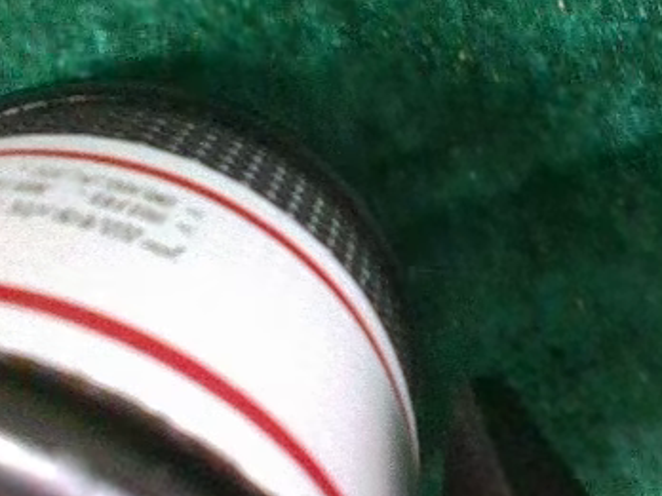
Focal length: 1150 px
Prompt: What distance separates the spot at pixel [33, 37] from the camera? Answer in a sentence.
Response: The spot at pixel [33, 37] sits about 172 mm away.

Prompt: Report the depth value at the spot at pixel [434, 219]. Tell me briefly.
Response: Approximately 181 mm.

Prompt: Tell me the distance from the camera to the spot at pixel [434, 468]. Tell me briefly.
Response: Depth: 194 mm.

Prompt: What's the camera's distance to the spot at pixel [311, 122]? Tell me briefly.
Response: Maybe 176 mm.

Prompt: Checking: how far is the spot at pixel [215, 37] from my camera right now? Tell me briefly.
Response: 172 mm or so.

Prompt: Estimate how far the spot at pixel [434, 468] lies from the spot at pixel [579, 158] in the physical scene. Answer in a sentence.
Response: I'd say 57 mm.

